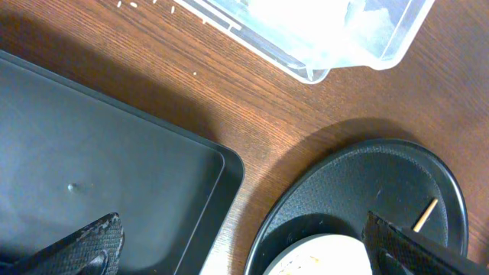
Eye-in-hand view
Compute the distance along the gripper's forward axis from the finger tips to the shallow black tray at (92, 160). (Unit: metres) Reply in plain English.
Around 0.125 m forward.

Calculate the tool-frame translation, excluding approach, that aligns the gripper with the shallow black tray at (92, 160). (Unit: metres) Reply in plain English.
Shift 0.140 m left and 0.046 m down.

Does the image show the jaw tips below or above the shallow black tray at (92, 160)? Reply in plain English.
In the image, the jaw tips are below the shallow black tray at (92, 160).

